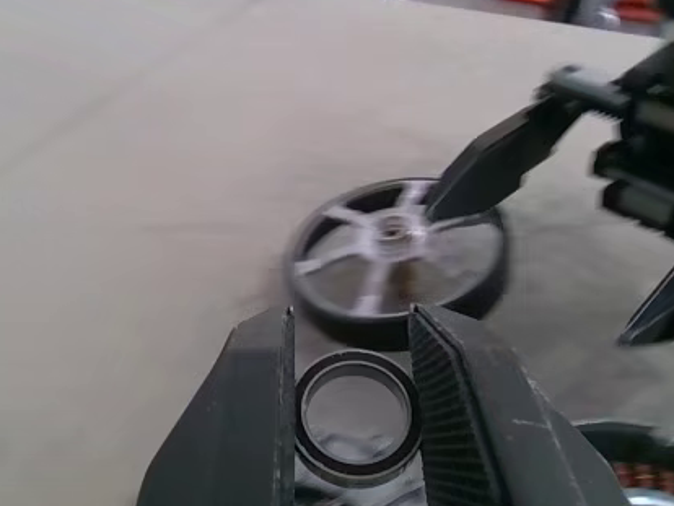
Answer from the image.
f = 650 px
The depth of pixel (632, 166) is 24.0 centimetres.
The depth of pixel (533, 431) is 6.7 centimetres.
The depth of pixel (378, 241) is 25.4 centimetres.
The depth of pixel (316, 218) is 27.3 centimetres.
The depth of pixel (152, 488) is 6.2 centimetres.
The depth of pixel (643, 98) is 22.5 centimetres.
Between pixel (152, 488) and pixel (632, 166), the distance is 22.4 centimetres.
